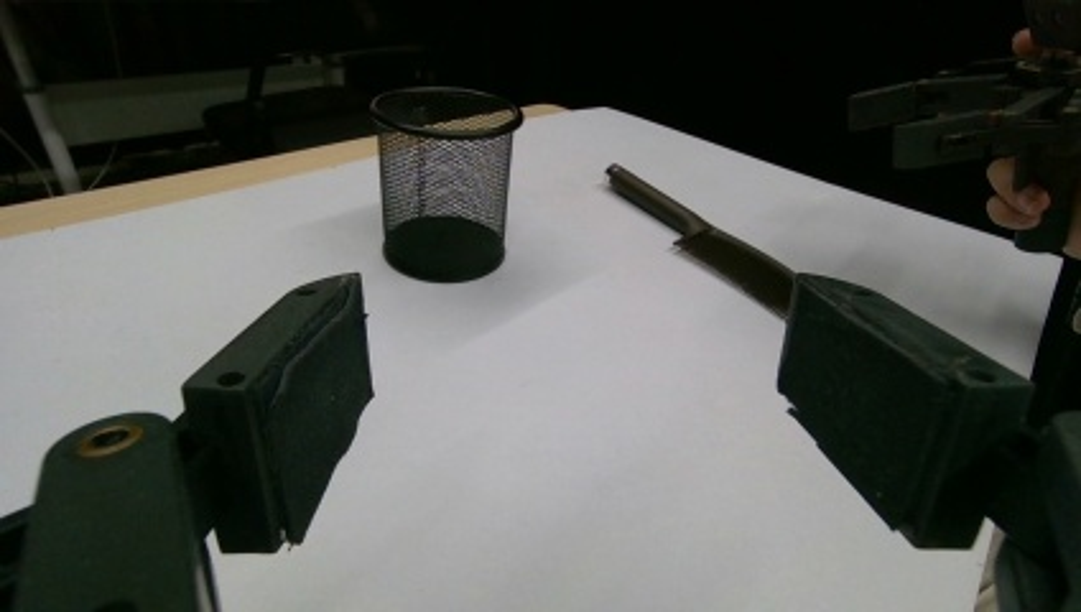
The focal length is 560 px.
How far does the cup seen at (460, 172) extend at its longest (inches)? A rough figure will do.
5 in or so.

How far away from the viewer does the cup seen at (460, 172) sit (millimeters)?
It's roughly 314 mm from the lens.

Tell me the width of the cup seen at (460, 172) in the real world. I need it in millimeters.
Around 77 mm, I'd say.

